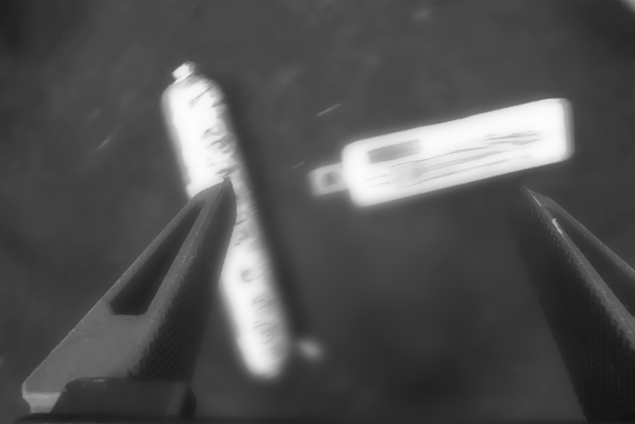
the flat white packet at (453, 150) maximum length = 14.1 cm
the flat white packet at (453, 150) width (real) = 3.7 cm
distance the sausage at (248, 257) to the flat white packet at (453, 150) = 12.8 cm
